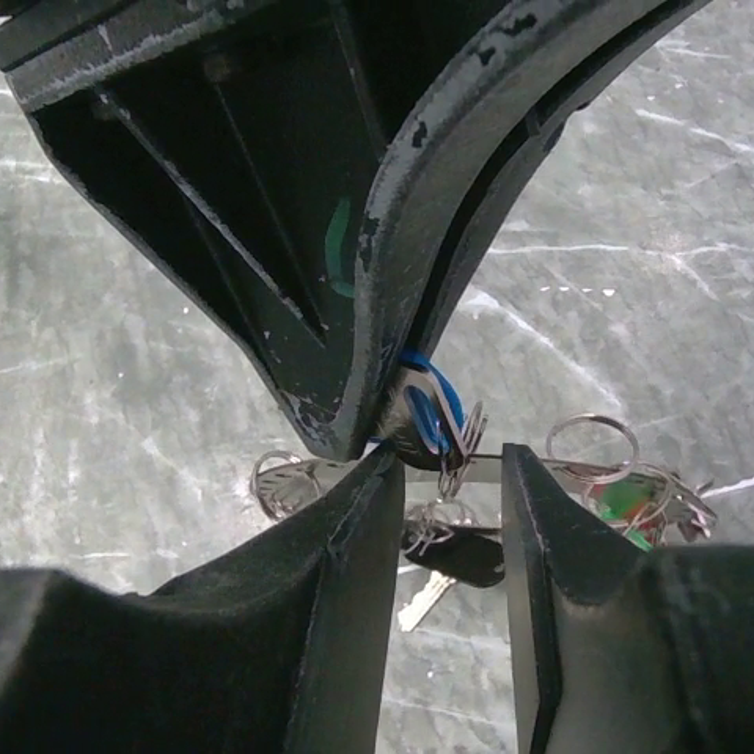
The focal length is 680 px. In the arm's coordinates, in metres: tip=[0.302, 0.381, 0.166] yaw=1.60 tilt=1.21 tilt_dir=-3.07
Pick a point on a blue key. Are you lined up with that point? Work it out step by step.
Blue key: at (432, 413)
Where the gripper would land if lowered vertically: (454, 459)
Error right in the picture ~ 0.000 m
Error up in the picture ~ 0.002 m
Picture right, in the arm's axes = (cos(yaw), sin(yaw)) = (cos(1.60), sin(1.60)) = (-0.029, 1.000)
Picture up, in the arm's axes = (-sin(yaw), cos(yaw)) = (-1.000, -0.029)
Move = error right * picture right + error up * picture up = 0.000 * (-0.029, 1.000) + 0.002 * (-1.000, -0.029) = (-0.002, 0.000) m
New position = tip + move = (0.302, 0.381) + (-0.002, 0.000) = (0.300, 0.381) m
Distance to move = sqrt((-0.002)**2 + 0.000**2) = 0.002 m
Lined up (within 0.02 m)? 0.002 < 0.02, so yes
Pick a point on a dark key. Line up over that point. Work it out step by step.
Dark key: at (459, 553)
Where the gripper would land if lowered vertically: (454, 459)
Error right in the picture ~ -0.018 m
Error up in the picture ~ -0.009 m
Picture right, in the arm's axes = (cos(yaw), sin(yaw)) = (cos(1.60), sin(1.60)) = (-0.029, 1.000)
Picture up, in the arm's axes = (-sin(yaw), cos(yaw)) = (-1.000, -0.029)
Move = error right * picture right + error up * picture up = -0.018 * (-0.029, 1.000) + (-0.009) * (-1.000, -0.029) = (0.010, -0.018) m
New position = tip + move = (0.302, 0.381) + (0.010, -0.018) = (0.312, 0.363) m
Distance to move = sqrt(0.010**2 + (-0.018)**2) = 0.021 m
Lined up already (within 0.02 m)? 0.021 >= 0.02, so no
